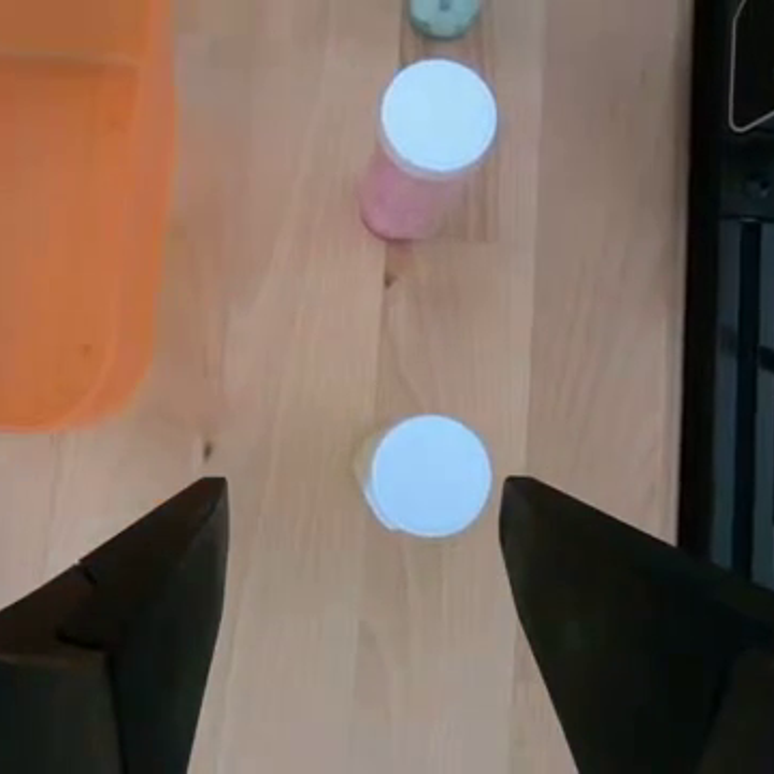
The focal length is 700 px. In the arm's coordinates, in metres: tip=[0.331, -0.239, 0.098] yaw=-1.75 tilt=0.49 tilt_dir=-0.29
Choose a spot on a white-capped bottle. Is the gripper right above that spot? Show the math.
White-capped bottle: pixel (431, 474)
Going straight down, the gripper lands at: (310, 505)
Error right in the image ~ 0.021 m
Error up in the image ~ 0.008 m
Image right, in the arm's axes = (cos(yaw), sin(yaw)) = (cos(-1.75), sin(-1.75)) = (-0.178, -0.984)
Image up, in the arm's axes = (-sin(yaw), cos(yaw)) = (0.984, -0.178)
Move = error right * image right + error up * image up = 0.021 * (-0.178, -0.984) + 0.008 * (0.984, -0.178) = (0.004, -0.022) m
Target = tip + move = (0.331, -0.239) + (0.004, -0.022) = (0.335, -0.261) m
Length of the move = sqrt(0.004**2 + (-0.022)**2) = 0.022 m
Lined up (within 0.02 m)? 0.022 >= 0.02, so no
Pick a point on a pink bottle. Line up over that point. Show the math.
Pink bottle: pixel (431, 132)
Going straight down, the gripper lands at: (310, 505)
Error right in the image ~ 0.022 m
Error up in the image ~ 0.085 m
Image right, in the arm's axes = (cos(yaw), sin(yaw)) = (cos(-1.75), sin(-1.75)) = (-0.178, -0.984)
Image up, in the arm's axes = (-sin(yaw), cos(yaw)) = (0.984, -0.178)
Move = error right * image right + error up * image up = 0.022 * (-0.178, -0.984) + 0.085 * (0.984, -0.178) = (0.080, -0.037) m
Target = tip + move = (0.331, -0.239) + (0.080, -0.037) = (0.411, -0.276) m
Length of the move = sqrt(0.080**2 + (-0.037)**2) = 0.088 m
Lined up before the move (within 0.02 m)? 0.088 >= 0.02, so no
